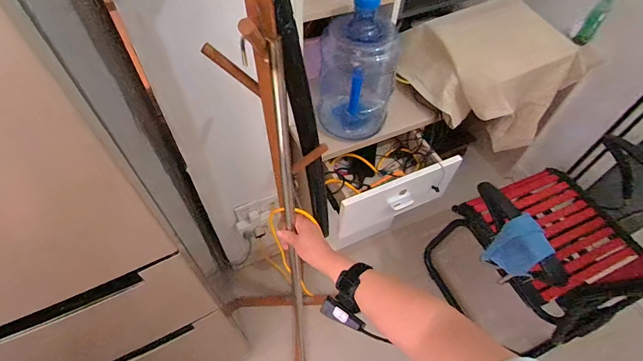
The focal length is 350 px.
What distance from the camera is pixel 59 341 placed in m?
0.944

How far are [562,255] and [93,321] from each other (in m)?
1.564

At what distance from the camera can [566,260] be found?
4.039 ft

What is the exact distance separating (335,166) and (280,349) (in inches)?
29.06

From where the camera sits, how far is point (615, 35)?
1159 millimetres

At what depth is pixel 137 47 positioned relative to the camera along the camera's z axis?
0.656 metres

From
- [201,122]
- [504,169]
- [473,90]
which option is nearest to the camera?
[201,122]

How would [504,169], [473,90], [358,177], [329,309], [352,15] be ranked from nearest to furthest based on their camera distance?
[329,309] < [352,15] < [473,90] < [358,177] < [504,169]

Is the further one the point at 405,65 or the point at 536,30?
the point at 405,65

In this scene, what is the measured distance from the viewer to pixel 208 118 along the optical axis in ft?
2.787

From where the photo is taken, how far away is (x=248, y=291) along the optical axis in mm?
1365

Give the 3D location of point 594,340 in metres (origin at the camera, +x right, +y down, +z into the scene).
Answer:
(1.199, 0.702, 1.528)

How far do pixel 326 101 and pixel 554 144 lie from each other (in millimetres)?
1153

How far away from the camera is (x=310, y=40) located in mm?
816

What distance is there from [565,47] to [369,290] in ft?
2.959

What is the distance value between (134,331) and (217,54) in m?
0.996

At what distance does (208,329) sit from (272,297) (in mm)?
288

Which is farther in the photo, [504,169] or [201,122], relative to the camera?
[504,169]

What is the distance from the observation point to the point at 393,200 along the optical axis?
977mm

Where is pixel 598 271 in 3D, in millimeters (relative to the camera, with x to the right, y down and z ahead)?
(917, 303, 1154)

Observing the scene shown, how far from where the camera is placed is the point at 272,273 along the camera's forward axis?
146.5 centimetres

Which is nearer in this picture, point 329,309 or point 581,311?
point 329,309

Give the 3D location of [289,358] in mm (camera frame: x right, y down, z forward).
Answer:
(-122, 671, 1309)
